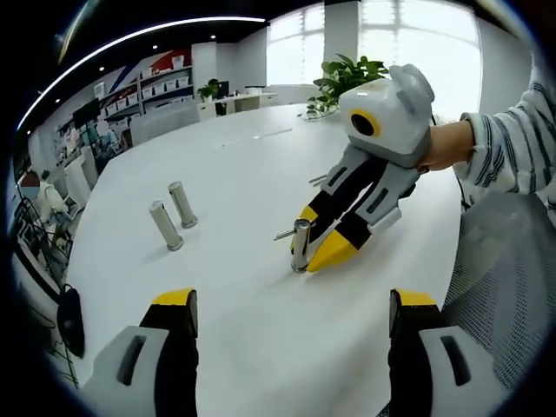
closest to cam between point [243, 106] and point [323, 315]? Point [323, 315]
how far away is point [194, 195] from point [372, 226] Around 28.5 cm
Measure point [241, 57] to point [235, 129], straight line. Around 479.3 cm
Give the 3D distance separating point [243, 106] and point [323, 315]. Around 380.0 cm
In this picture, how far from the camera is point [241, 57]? Around 343.8 cm
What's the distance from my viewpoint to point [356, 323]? Around 13.9 cm
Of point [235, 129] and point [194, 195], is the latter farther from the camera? No
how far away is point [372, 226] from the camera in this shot Around 13.9 cm
